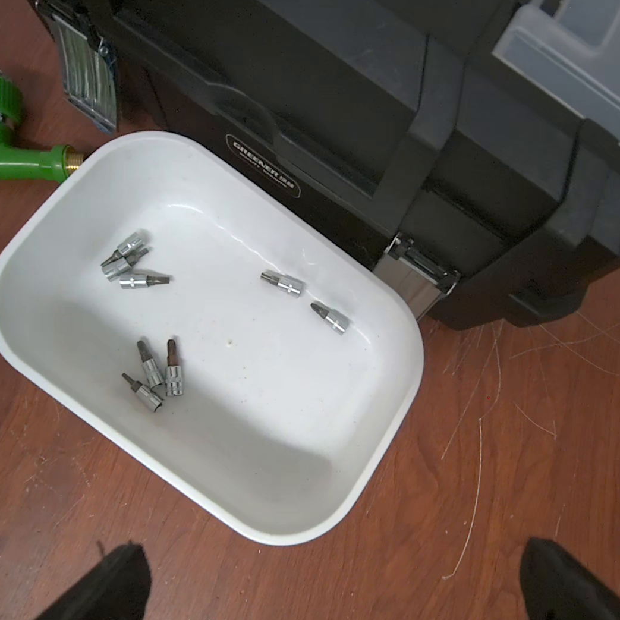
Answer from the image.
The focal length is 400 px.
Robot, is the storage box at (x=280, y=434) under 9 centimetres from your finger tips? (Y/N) N
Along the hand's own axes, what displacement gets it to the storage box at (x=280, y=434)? left: 4.4 centimetres, down: 10.0 centimetres, forward: 17.0 centimetres
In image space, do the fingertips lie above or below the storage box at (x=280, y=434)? below
